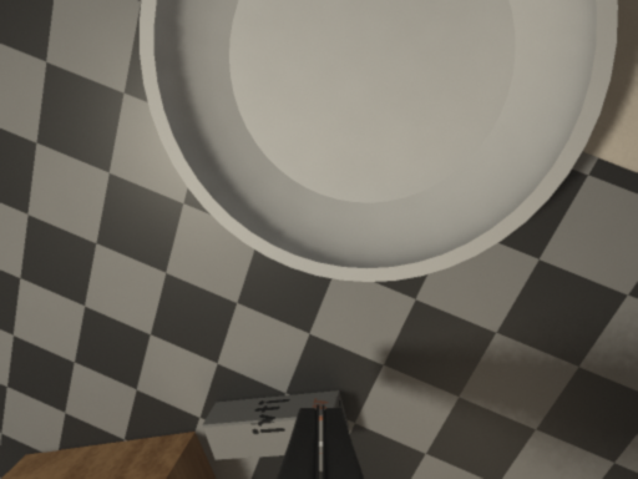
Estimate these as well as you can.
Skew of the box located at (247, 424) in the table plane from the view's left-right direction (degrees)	15
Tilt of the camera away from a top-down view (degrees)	23
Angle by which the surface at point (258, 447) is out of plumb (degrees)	90
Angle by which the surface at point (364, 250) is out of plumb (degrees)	34
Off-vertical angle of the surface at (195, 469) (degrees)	0
